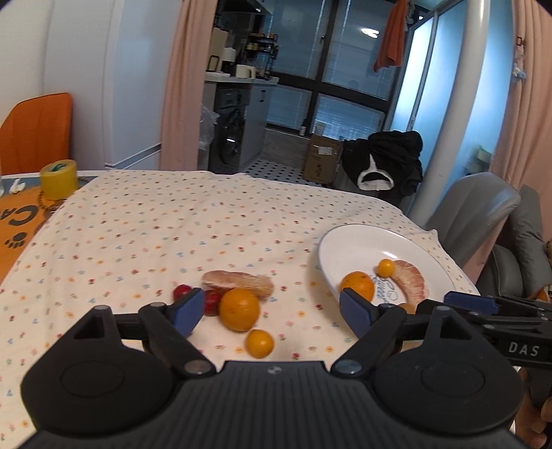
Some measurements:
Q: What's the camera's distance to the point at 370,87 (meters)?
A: Approximately 2.26 m
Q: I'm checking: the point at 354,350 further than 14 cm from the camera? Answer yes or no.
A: No
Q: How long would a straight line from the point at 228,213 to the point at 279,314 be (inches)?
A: Approximately 8 in
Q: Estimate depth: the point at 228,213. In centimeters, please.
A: Approximately 40 cm
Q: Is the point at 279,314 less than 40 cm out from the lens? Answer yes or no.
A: Yes
